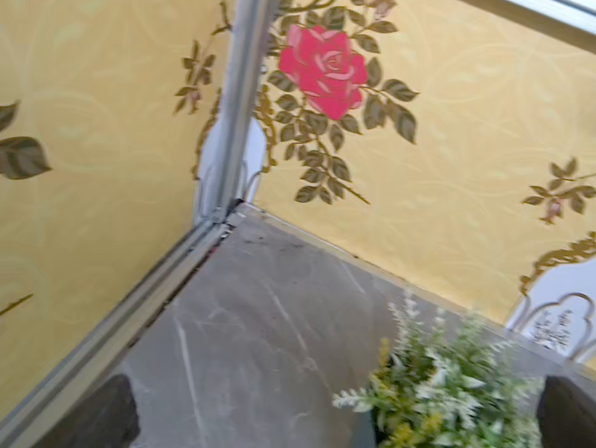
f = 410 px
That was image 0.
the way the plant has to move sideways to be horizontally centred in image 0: left.
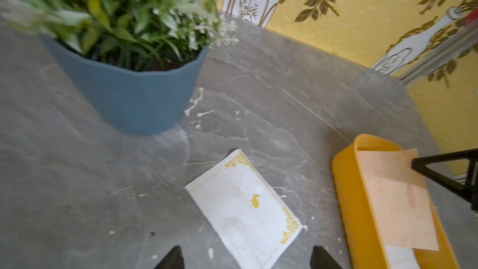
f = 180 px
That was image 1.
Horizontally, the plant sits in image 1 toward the left.
